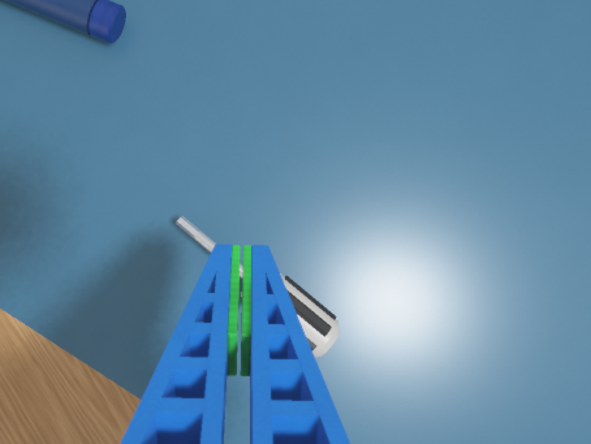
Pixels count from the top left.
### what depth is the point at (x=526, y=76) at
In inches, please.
10.8 inches

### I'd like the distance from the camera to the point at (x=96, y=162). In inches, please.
9.9 inches

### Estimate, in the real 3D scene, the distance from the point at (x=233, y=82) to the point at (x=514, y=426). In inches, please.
7.6 inches

